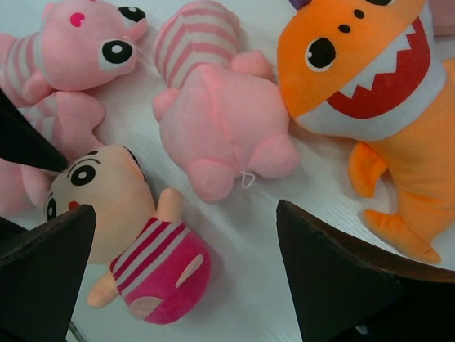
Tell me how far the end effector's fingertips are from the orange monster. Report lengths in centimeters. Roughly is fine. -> 16
